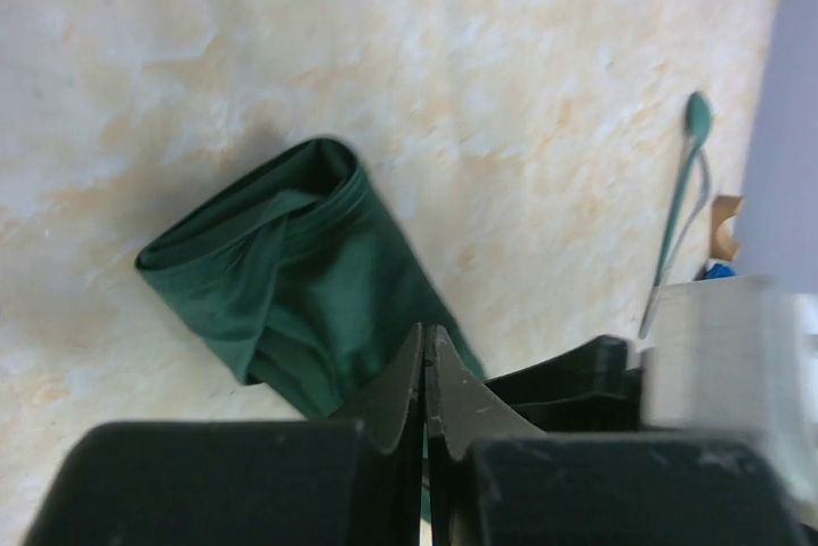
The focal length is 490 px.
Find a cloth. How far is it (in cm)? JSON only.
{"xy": [285, 273], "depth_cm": 18.6}
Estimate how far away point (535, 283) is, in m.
0.322
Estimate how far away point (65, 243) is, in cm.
13.8
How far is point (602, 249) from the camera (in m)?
0.379
